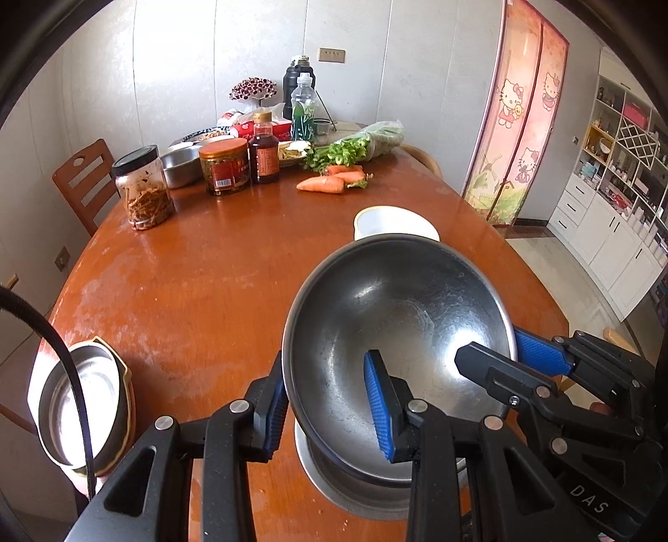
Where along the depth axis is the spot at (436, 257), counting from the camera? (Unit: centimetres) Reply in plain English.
Close to 13.0 centimeters.
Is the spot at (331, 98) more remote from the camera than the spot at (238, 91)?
yes
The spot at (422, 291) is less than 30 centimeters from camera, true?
yes
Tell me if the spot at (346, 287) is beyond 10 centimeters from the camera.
yes
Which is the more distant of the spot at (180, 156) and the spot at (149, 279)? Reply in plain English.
I think the spot at (180, 156).
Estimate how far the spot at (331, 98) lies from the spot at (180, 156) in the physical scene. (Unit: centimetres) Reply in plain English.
It's about 83.6 centimeters.
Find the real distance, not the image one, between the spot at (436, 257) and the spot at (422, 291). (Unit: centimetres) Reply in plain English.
It's about 2.2 centimeters.
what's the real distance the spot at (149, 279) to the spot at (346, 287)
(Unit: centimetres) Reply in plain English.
~31.1 centimeters
